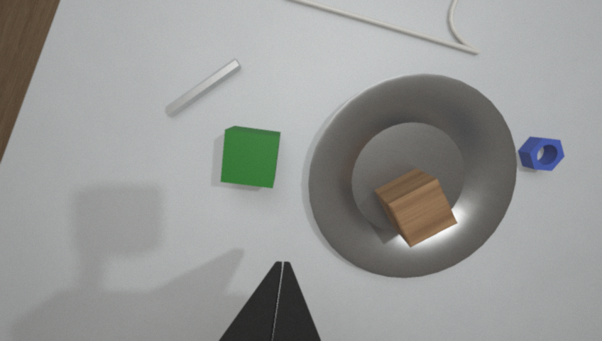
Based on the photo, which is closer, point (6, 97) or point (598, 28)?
point (598, 28)

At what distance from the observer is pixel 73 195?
9.88 inches

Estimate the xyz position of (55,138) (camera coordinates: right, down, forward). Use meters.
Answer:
(-0.195, -0.025, 0.241)

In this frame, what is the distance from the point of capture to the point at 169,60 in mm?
231

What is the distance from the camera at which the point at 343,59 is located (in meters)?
0.236

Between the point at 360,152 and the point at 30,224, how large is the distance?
0.930 ft

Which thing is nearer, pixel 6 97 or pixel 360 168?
pixel 360 168

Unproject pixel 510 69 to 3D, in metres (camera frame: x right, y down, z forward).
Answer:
(0.168, -0.081, 0.242)

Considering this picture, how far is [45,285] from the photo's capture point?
10.52 inches

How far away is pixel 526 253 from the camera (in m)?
0.278

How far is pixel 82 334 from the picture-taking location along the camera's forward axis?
27.9 centimetres

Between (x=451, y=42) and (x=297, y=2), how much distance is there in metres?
0.121

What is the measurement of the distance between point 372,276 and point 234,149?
172 millimetres

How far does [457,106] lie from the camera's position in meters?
0.235

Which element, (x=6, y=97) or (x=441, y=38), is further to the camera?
(x=6, y=97)

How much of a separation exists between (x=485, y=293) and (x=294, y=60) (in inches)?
10.82

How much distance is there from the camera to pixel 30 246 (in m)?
0.259
